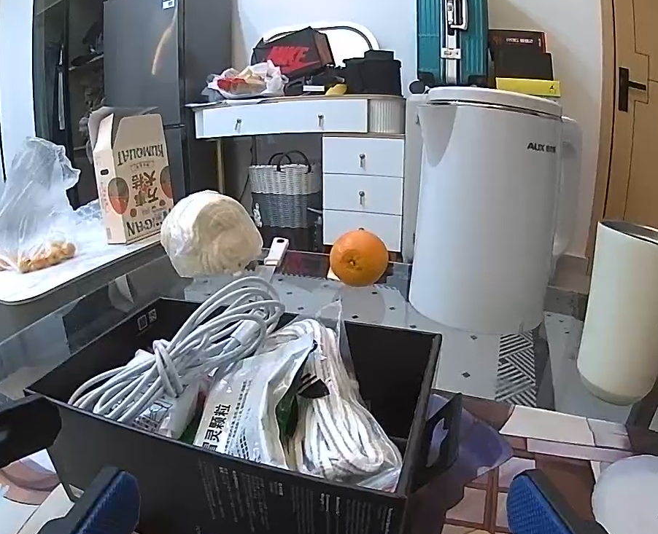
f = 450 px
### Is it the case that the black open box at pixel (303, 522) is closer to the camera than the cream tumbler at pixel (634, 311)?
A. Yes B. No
A

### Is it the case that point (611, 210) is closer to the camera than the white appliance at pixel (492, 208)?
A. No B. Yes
A

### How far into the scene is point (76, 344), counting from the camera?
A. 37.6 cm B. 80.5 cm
A

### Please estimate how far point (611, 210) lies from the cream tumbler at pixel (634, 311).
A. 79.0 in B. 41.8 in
A

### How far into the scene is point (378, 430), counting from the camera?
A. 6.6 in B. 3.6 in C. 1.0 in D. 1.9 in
A

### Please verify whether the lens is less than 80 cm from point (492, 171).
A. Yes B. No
A

